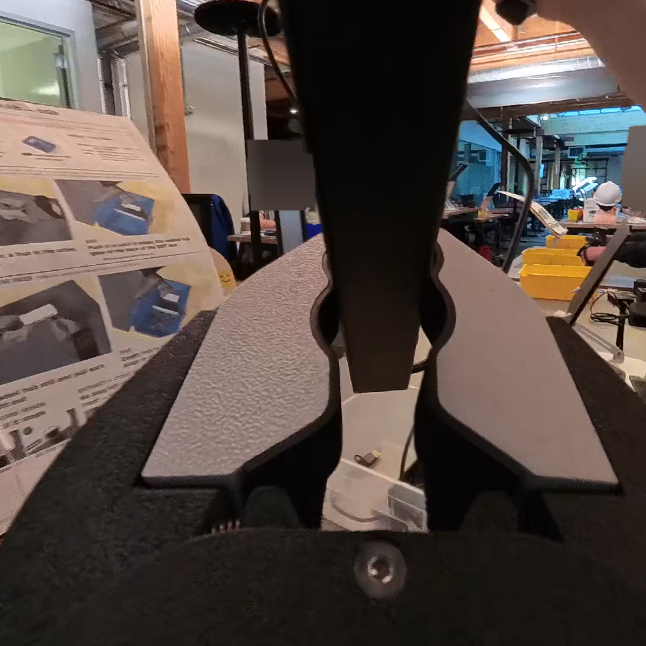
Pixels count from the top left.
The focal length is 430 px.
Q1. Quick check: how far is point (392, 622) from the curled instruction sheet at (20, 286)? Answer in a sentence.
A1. In the real scene, point (392, 622) and the curled instruction sheet at (20, 286) are separated by 47.4 cm, point to point.

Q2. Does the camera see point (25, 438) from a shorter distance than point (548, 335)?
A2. No

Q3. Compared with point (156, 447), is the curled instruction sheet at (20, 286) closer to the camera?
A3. No

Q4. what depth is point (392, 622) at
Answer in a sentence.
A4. The camera sees point (392, 622) at a depth of 5.0 cm.

